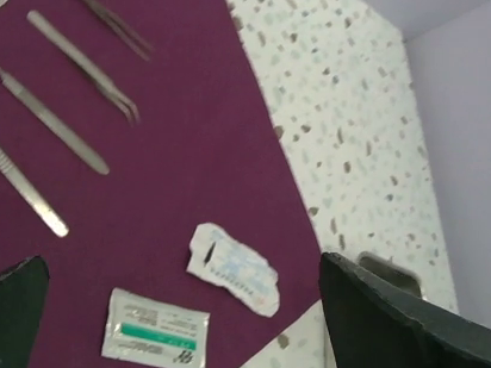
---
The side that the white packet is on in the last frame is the left.
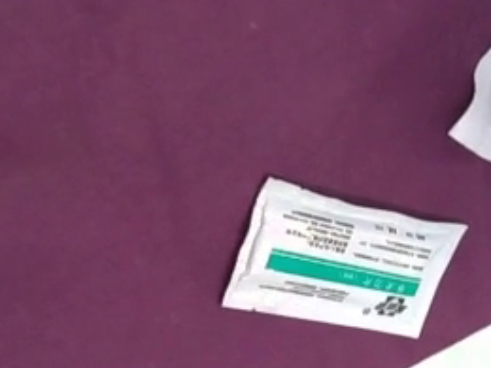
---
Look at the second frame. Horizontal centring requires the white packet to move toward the left.
